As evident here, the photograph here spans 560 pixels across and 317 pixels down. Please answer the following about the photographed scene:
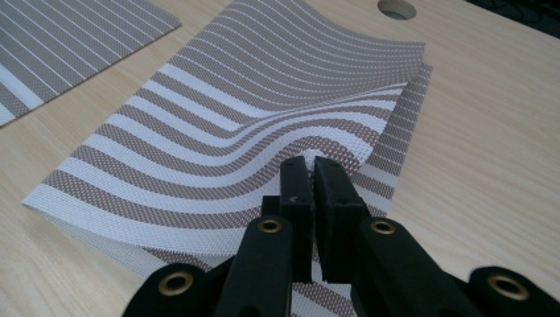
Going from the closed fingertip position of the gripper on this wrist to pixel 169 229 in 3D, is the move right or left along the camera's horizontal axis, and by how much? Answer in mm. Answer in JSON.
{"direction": "left", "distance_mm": 80}

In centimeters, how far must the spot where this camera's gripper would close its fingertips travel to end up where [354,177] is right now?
12.4

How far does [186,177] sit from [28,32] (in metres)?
0.240

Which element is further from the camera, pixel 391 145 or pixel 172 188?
pixel 391 145

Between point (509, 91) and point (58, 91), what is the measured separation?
434 millimetres

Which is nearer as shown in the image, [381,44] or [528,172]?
[528,172]

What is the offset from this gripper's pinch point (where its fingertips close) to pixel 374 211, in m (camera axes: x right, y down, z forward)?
(0.062, 0.033, 0.101)

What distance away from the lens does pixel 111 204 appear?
19.2cm

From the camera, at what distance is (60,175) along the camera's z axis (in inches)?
7.66

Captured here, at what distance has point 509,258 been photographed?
0.666 ft

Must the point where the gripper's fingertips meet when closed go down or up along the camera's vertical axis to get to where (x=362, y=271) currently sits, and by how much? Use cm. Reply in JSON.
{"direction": "down", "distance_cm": 2.1}

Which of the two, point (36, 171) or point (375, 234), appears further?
point (36, 171)

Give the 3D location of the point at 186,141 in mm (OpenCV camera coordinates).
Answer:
(-75, -13, 231)

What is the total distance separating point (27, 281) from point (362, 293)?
0.207 metres

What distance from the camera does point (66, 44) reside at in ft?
0.920

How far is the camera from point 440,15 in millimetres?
361

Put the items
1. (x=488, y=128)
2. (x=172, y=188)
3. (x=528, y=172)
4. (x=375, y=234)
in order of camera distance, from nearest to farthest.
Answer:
(x=375, y=234) → (x=172, y=188) → (x=528, y=172) → (x=488, y=128)

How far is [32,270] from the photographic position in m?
0.177

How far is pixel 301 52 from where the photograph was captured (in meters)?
0.301

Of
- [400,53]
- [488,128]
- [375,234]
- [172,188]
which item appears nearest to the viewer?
[375,234]

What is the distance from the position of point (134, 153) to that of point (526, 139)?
1.120 feet

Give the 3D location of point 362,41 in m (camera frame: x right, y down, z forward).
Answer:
(0.092, -0.130, 0.318)

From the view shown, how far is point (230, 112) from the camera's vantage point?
0.822ft

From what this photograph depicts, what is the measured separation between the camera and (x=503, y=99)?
0.288m

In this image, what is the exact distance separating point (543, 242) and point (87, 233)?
32.4cm

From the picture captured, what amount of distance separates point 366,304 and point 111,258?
177 mm

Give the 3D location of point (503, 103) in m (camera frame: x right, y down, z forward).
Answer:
(0.225, -0.055, 0.285)
